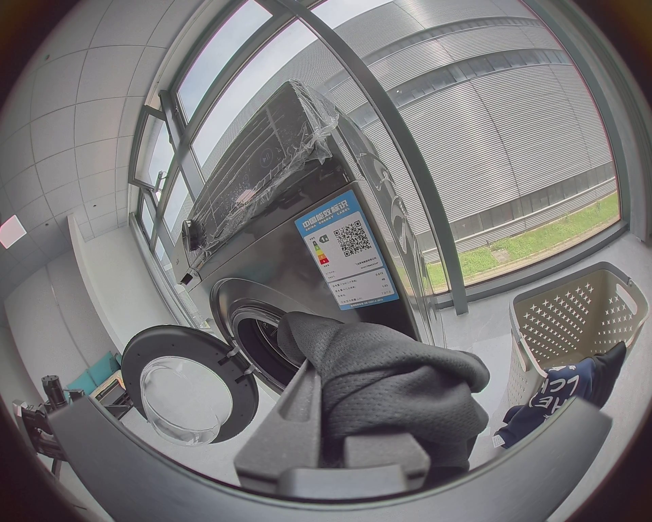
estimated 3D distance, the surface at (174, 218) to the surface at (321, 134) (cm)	267.1
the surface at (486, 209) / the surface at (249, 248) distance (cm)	98.7
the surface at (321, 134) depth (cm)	12.0
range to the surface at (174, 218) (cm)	183.8
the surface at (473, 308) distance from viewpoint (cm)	71.7
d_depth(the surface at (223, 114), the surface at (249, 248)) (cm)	77.7
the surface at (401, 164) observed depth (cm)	64.5
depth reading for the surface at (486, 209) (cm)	64.3
